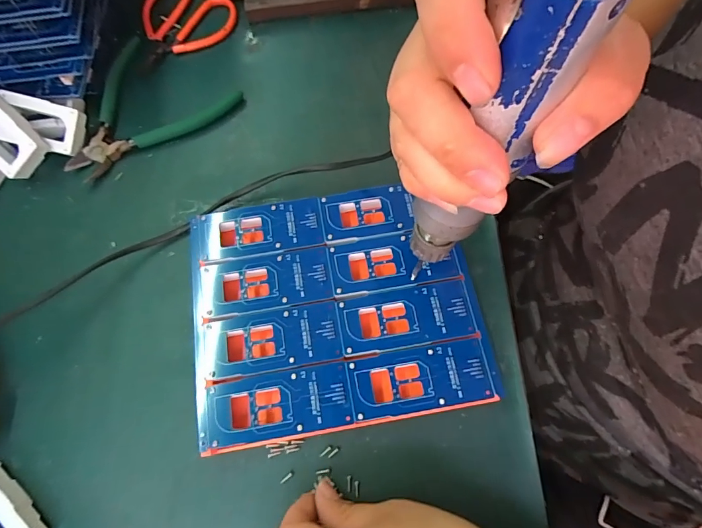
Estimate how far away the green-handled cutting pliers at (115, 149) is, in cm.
35.1
